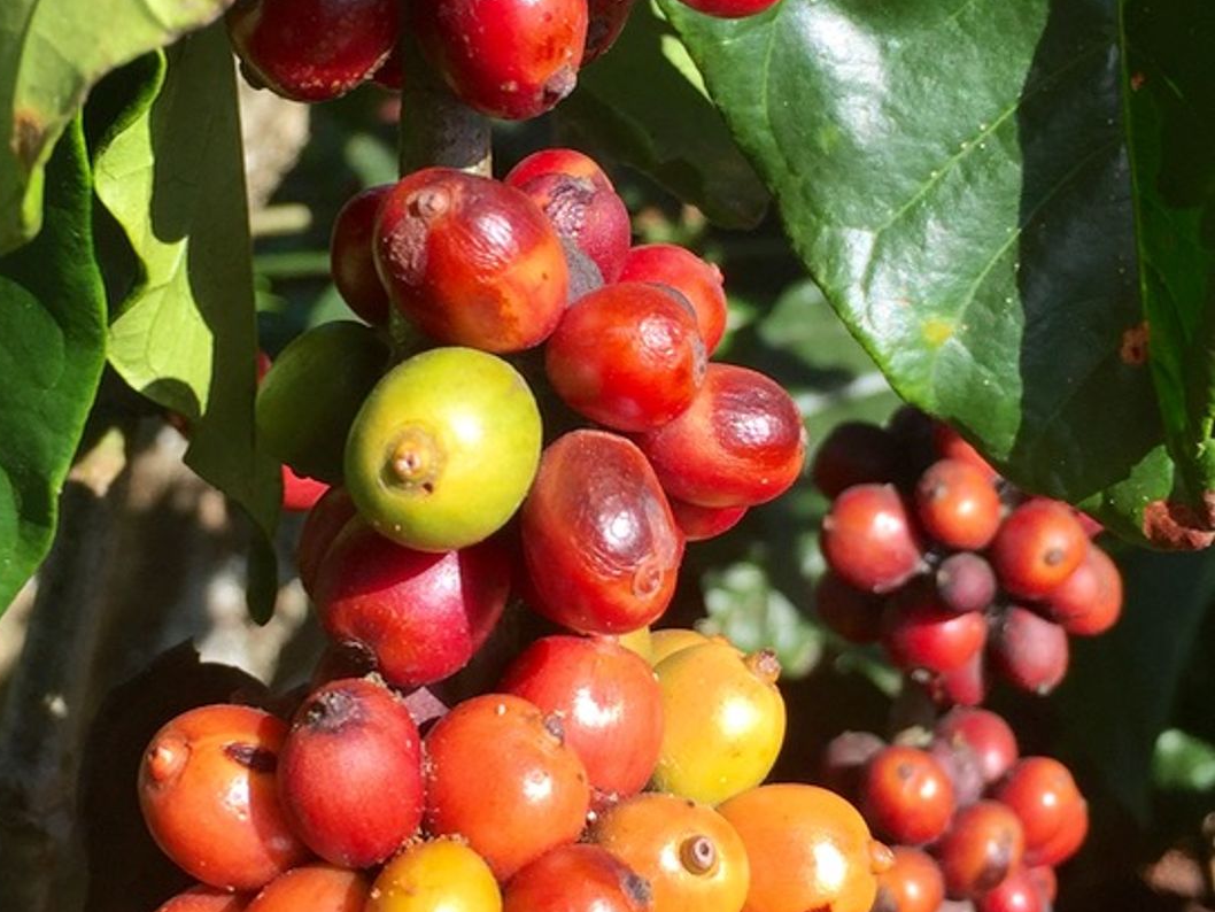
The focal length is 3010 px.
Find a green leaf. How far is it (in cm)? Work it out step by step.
Pixel: (190, 264)
Opposite edges: (167, 58), (269, 533)
Size in pixels = √((269 − 167)² + (533 − 58)²) = 486 px
Actual size ≈ 4.2 cm
Distance = focal length × actual size ÷ size in pixels = 3010 × 4.2 ÷ 486 = 26.0 cm
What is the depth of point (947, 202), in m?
0.272
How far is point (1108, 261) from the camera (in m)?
0.269
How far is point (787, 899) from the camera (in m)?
0.236
